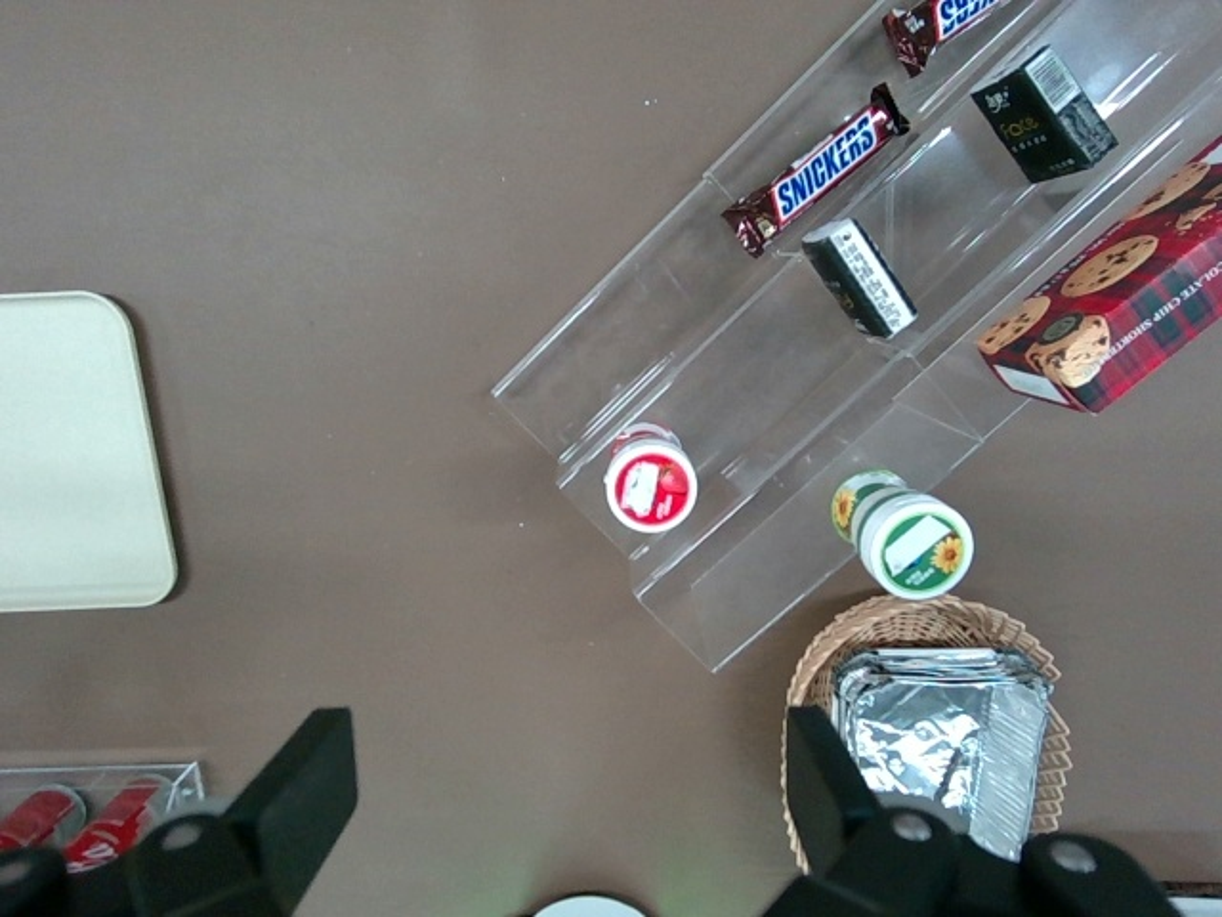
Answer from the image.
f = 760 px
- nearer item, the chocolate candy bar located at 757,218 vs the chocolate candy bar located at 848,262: chocolate candy bar located at 848,262
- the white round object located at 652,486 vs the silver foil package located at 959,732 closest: white round object
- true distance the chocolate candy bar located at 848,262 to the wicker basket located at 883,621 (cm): 33.2
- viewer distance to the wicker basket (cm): 61.6
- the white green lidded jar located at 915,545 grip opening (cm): 4.7
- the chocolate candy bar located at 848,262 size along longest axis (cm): 7.1
